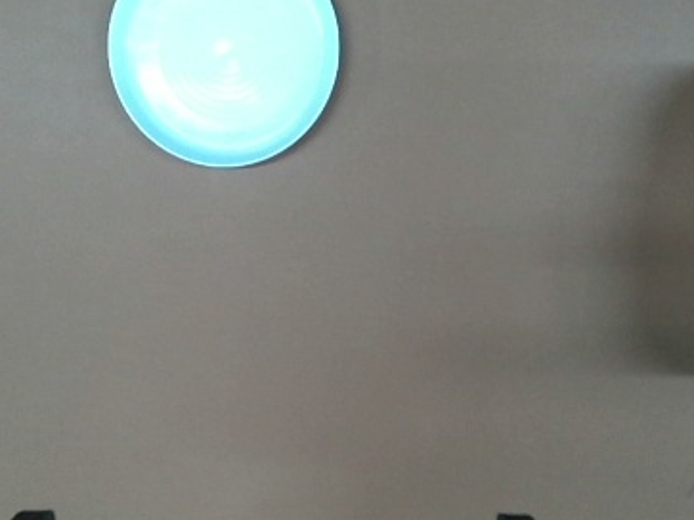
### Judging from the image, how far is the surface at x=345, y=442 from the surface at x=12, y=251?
around 33.4cm

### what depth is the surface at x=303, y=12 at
around 59.1cm

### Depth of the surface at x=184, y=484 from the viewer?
around 65.8cm

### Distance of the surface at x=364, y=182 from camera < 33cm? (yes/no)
no

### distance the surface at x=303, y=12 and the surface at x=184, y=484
around 42.0cm

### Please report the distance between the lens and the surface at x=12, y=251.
around 63.0cm

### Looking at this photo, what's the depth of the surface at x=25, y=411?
around 65.1cm

